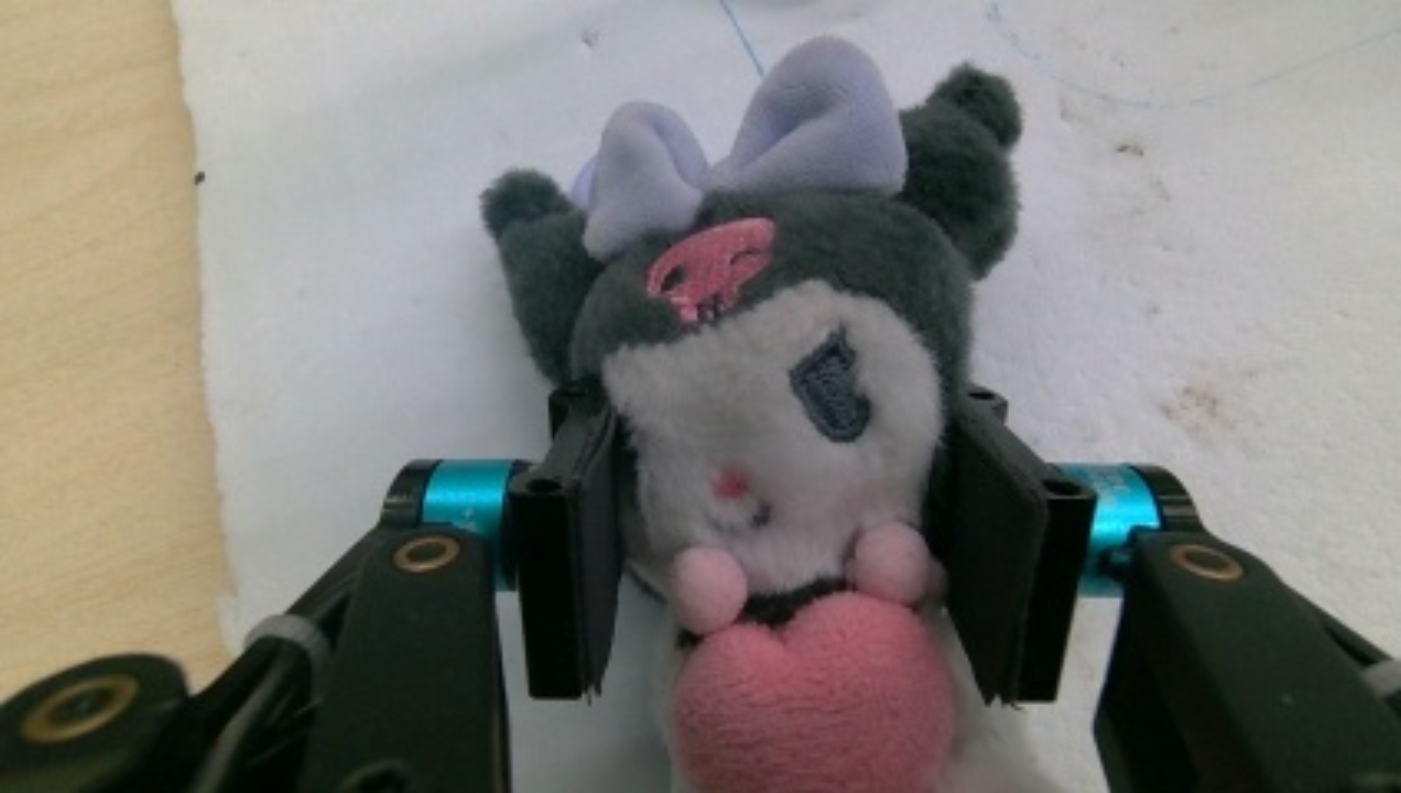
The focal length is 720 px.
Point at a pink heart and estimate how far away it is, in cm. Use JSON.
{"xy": [814, 702], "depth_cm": 7.2}
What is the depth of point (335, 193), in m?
0.162
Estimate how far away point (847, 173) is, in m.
0.087
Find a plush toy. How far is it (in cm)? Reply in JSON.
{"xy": [745, 285], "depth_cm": 8.1}
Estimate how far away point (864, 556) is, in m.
0.082
